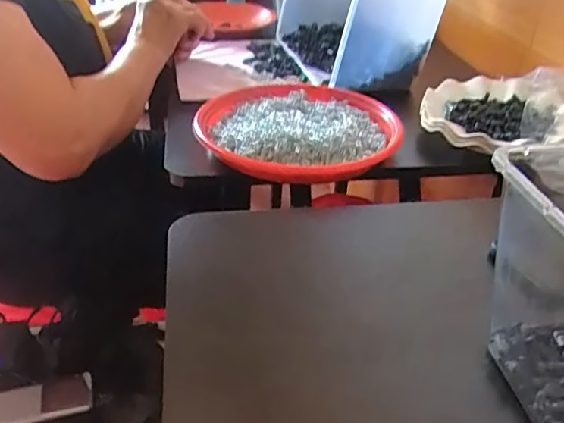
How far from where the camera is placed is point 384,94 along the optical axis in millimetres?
795

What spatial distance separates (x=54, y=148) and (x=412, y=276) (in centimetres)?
40.7

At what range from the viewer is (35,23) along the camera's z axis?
63.6 centimetres

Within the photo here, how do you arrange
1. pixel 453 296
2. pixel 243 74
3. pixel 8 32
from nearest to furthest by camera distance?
pixel 453 296 → pixel 8 32 → pixel 243 74

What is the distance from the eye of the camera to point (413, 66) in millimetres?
831

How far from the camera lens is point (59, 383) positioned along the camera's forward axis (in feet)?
2.123

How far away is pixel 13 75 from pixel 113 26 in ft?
1.098

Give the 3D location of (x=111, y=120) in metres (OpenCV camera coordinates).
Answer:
(-0.204, -0.110, 0.669)

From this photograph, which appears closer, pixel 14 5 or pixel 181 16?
pixel 14 5

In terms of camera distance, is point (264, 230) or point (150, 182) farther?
point (150, 182)

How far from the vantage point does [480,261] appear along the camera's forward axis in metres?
0.492

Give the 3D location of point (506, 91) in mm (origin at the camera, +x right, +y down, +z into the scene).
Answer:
(303, -162, 751)

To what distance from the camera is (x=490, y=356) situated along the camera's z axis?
1.294ft

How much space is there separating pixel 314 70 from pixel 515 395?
631 millimetres

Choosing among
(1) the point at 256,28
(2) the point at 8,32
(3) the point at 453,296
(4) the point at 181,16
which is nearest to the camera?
(3) the point at 453,296

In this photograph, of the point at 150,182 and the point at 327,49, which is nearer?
the point at 150,182

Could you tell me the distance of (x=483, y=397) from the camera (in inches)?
15.14

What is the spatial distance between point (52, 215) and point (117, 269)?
0.097m

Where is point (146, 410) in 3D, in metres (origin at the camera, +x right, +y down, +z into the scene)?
(-0.162, 0.239, 0.667)

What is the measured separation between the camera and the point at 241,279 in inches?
18.24

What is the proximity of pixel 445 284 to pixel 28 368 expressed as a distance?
1.641ft

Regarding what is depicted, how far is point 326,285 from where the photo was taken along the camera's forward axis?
0.454 metres

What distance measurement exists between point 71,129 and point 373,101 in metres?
0.370
